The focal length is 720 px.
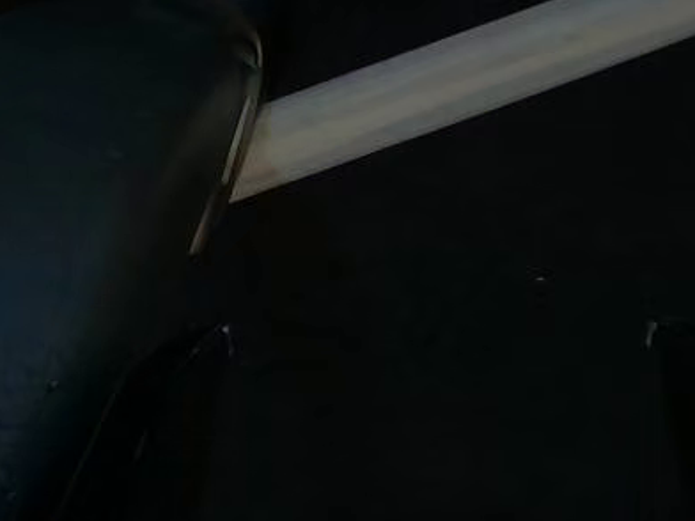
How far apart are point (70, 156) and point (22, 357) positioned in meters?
0.031

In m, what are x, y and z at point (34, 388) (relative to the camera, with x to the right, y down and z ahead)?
(-0.034, 0.014, 0.081)

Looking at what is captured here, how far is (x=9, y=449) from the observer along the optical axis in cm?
7.6

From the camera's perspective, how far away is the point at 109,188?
0.099 meters

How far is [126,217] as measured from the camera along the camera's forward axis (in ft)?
0.324

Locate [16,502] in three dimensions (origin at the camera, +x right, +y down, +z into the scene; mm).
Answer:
(-33, 24, 73)

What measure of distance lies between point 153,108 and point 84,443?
0.179 ft

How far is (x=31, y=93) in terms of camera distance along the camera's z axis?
0.353 ft

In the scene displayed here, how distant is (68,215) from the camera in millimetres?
94

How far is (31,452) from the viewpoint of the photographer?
0.077m

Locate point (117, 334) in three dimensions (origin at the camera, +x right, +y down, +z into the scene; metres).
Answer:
(-0.029, 0.009, 0.093)

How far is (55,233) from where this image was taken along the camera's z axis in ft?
0.303

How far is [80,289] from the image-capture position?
0.090 meters

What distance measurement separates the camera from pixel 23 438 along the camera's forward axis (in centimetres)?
7.7
